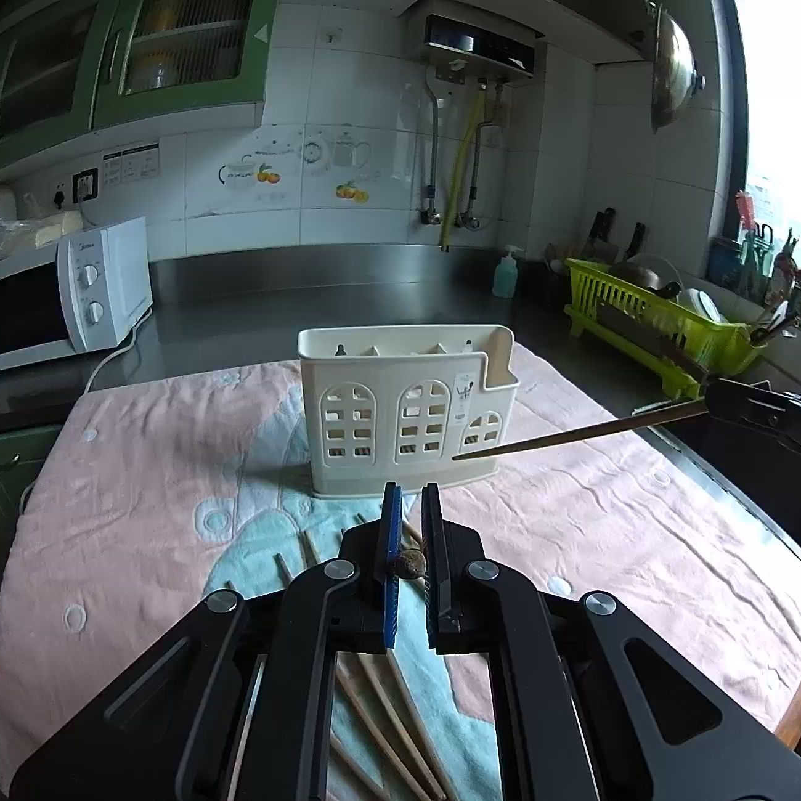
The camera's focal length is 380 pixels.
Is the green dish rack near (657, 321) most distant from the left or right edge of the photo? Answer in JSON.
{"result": "left"}
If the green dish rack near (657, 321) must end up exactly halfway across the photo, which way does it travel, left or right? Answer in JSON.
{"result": "left"}
